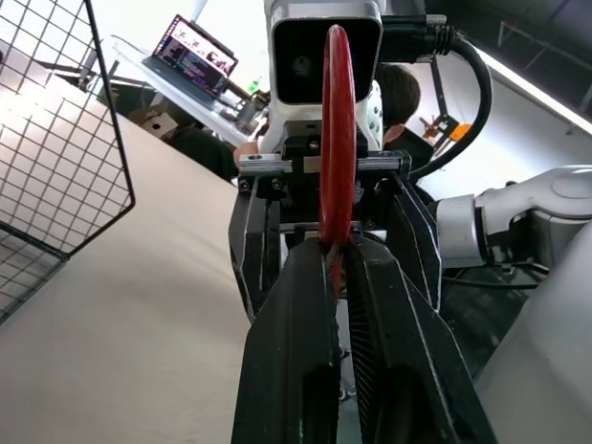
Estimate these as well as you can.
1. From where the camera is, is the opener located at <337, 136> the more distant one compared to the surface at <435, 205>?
no
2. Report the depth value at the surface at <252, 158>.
168 mm
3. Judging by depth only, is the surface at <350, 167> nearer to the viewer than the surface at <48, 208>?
yes
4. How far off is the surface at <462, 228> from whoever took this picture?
342 mm
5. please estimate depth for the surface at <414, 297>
69 mm
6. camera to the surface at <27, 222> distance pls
322 mm
